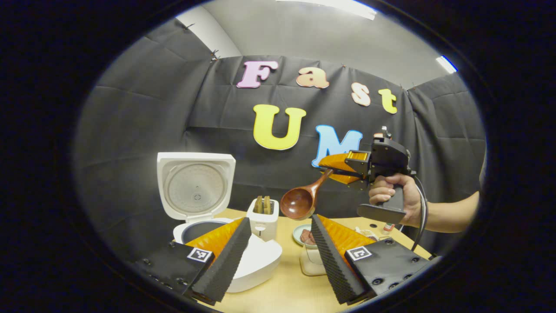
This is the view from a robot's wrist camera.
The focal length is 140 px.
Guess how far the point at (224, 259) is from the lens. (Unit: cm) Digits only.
6.3

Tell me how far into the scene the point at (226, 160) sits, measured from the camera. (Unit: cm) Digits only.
42.7

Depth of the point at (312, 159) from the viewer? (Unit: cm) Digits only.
91.0

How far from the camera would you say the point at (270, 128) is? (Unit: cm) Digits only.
91.0

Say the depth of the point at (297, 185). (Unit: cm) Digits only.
92.6

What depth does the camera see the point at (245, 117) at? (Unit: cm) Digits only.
91.7

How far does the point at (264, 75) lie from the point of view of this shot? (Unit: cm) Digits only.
91.2

